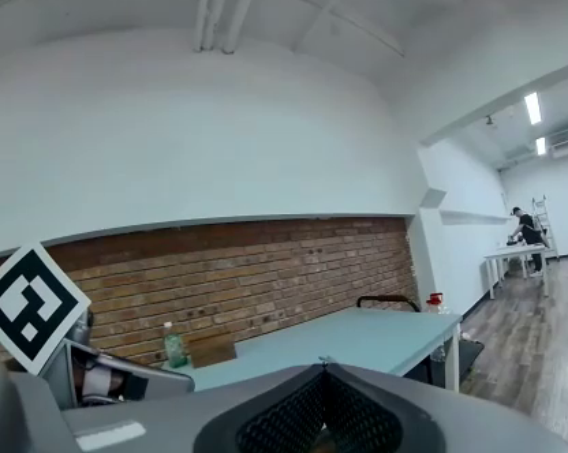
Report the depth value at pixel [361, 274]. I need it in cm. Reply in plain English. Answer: Pixel [361, 274] is at a depth of 143.9 cm.
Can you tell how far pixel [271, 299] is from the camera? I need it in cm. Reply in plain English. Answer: Along the camera's viewing axis, pixel [271, 299] is 114.7 cm out.
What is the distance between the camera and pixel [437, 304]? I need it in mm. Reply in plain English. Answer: The camera sees pixel [437, 304] at a depth of 1144 mm.
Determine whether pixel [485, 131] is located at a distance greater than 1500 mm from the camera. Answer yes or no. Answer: Yes.
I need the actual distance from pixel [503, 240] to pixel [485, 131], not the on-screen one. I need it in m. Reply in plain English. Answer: The 3D distance between pixel [503, 240] and pixel [485, 131] comes to 2.713 m.
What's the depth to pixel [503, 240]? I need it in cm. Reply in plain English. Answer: The z-distance from the camera to pixel [503, 240] is 331.4 cm.
